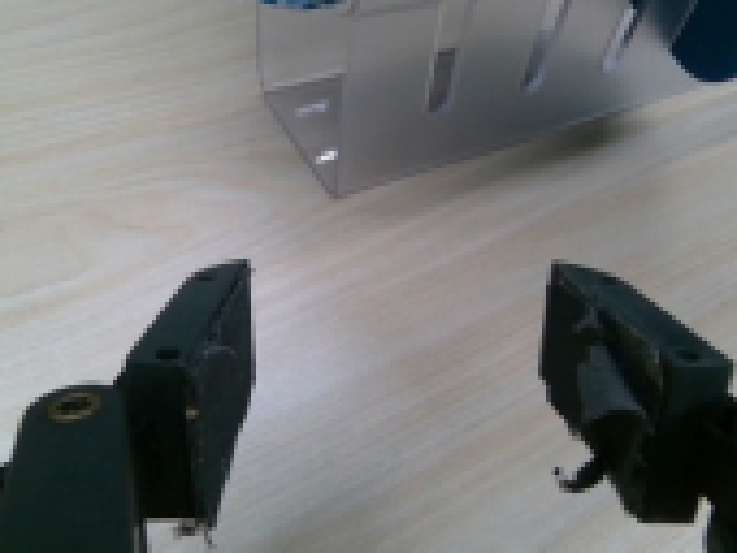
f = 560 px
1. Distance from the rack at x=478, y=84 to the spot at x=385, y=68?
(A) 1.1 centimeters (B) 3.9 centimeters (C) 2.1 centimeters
B
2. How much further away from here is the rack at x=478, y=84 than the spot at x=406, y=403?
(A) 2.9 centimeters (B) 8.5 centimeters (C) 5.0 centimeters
A
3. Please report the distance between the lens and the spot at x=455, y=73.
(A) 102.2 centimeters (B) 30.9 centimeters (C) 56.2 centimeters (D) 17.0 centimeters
D
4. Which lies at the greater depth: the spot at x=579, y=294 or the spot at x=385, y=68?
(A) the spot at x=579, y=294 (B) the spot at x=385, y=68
B
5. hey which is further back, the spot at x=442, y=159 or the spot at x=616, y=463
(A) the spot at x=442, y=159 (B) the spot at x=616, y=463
A
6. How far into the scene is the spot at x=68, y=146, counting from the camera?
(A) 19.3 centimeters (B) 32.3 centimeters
A
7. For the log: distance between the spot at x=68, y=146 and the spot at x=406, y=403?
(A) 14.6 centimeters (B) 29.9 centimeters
A
